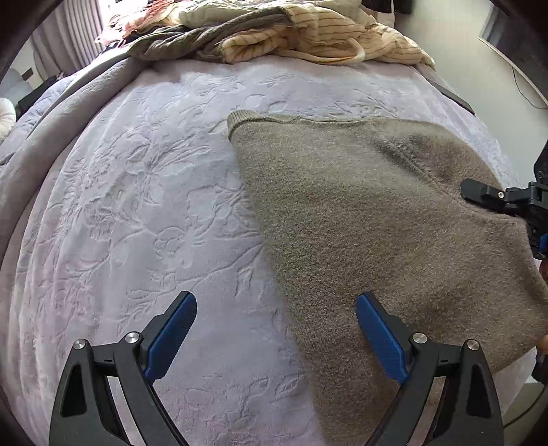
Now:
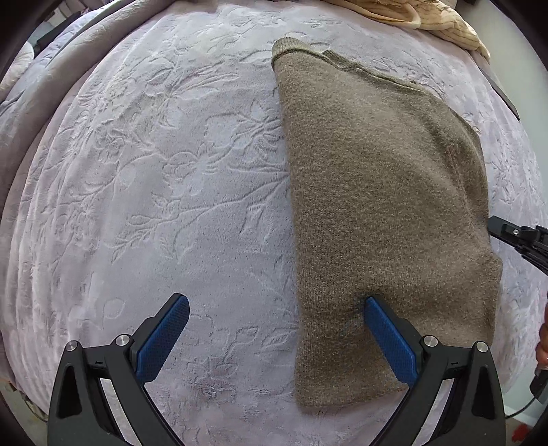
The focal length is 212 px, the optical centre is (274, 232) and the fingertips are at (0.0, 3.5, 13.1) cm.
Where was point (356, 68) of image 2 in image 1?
[299, 119]
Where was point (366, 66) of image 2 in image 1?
[320, 114]
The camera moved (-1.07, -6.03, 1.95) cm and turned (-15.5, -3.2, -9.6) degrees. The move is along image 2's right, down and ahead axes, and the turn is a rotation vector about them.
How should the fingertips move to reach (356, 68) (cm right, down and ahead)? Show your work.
Same point in image 1: (299, 119)
Lens distortion: too large to triangulate
Depth by eye: about 17.7 cm
Right of the camera: about 9.5 cm
Down from the camera: about -19.0 cm
From the fingertips = (right, down, depth) - fingertips = (9.5, -19.0, 17.7) - (0.0, 3.5, 13.1) = (9.5, -22.5, 4.6) cm
If I closed now, would that point be between the fingertips? no
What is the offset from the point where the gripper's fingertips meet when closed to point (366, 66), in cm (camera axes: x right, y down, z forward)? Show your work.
Same point in image 1: (320, 114)
Lens distortion: too large to triangulate
Depth by eye: about 17.6 cm
Right of the camera: about 11.0 cm
Down from the camera: about -19.8 cm
From the fingertips = (right, down, depth) - fingertips = (11.0, -19.8, 17.6) - (0.0, 3.5, 13.1) = (11.0, -23.3, 4.5) cm
If I closed now, would that point be between the fingertips? no
